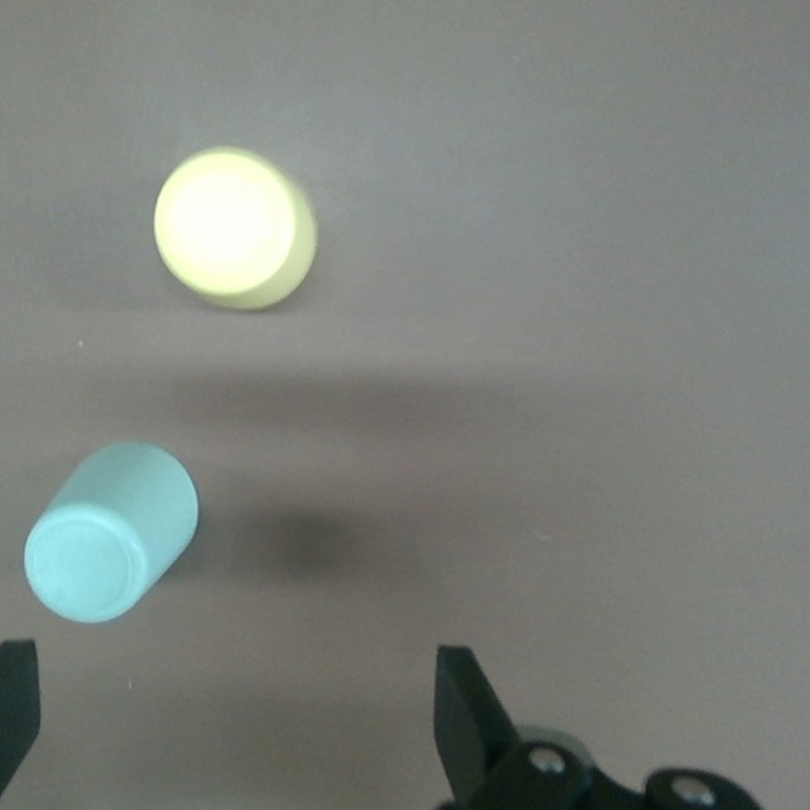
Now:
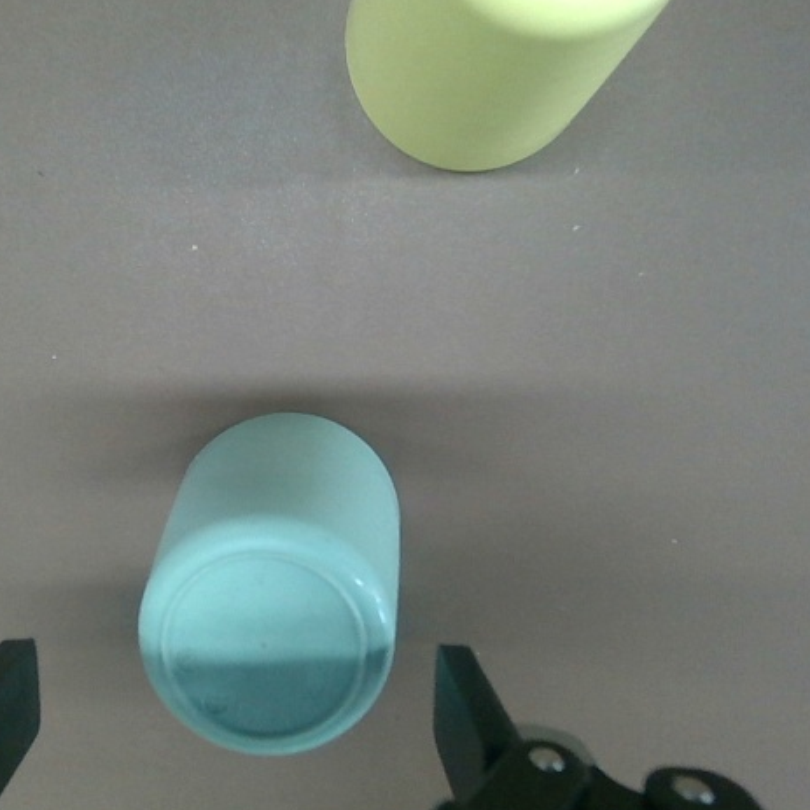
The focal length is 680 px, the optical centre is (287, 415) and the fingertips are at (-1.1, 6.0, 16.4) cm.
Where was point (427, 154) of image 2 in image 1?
[214, 302]
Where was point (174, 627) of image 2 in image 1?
[40, 551]
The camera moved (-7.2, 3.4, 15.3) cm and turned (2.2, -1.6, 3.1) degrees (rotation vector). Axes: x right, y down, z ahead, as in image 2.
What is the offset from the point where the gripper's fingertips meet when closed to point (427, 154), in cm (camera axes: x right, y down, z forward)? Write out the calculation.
In image 1: (214, 302)
Lens distortion: small
Without the rotation = (214, 302) rotated by (-2.2, 1.6, -3.1) degrees = (228, 332)
Disparity in x = 228 − 427 = -199 px
Pixels from centre = 228 − 287 = -59 px
Depth = (focal length × move right − pixels from centre × move ahead) ÷ disparity = (680 × (-7.2) − (-59) × 15.3) ÷ (-199) = (-4896 − (-902.7)) ÷ (-199) = -3993.3 ÷ (-199) = 20.1 cm
Right of the camera = (x − centre x) × depth ÷ focal length = (427 − 287) × 20.1 ÷ 680 = 4.1 cm
Down from the camera = (y − centre y) × depth ÷ focal length = (154 − 415) × 20.1 ÷ 680 = -7.7 cm
Offset = (right, down, depth) − fingertips = (4.1, -7.7, 20.1) − (-1.1, 6.0, 16.4) = (5.2, -13.7, 3.7) cm
Is that point where the fingertips would close? no
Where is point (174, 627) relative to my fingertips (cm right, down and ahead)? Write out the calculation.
In image 1: (40, 551)
Lens distortion: small
Without the rotation = (40, 551) rotated by (-2.2, 1.6, -3.1) degrees = (68, 590)
Disparity in x = 68 − 174 = -106 px
Pixels from centre = 68 − 287 = -219 px
Depth = (focal length × move right − pixels from centre × move ahead) ÷ disparity = (680 × (-7.2) − (-219) × 15.3) ÷ (-106) = (-4896 − (-3350.7)) ÷ (-106) = -1545.3 ÷ (-106) = 14.6 cm
Right of the camera = (x − centre x) × depth ÷ focal length = (174 − 287) × 14.6 ÷ 680 = -2.4 cm
Down from the camera = (y − centre y) × depth ÷ focal length = (627 − 415) × 14.6 ÷ 680 = 4.6 cm
Offset = (right, down, depth) − fingertips = (-2.4, 4.6, 14.6) − (-1.1, 6.0, 16.4) = (-1.3, -1.4, -1.8) cm
Is that point where the fingertips would close? maybe
